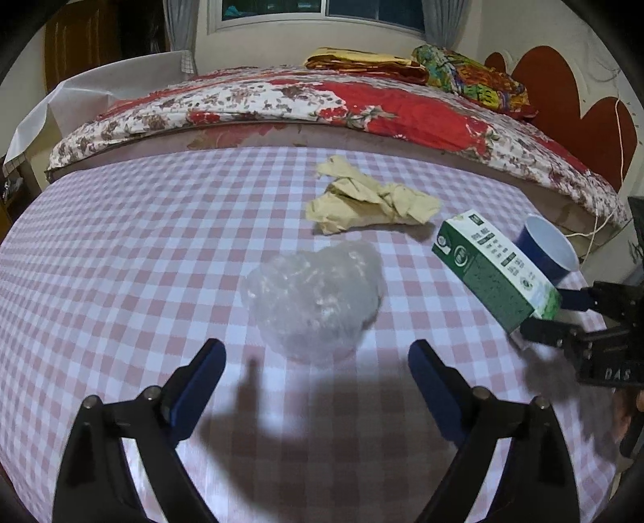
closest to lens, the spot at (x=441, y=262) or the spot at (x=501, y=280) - the spot at (x=501, y=280)
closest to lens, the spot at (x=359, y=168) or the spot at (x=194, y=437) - the spot at (x=194, y=437)
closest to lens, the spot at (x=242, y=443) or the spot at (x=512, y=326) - the spot at (x=242, y=443)
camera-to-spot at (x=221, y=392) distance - 132 millimetres
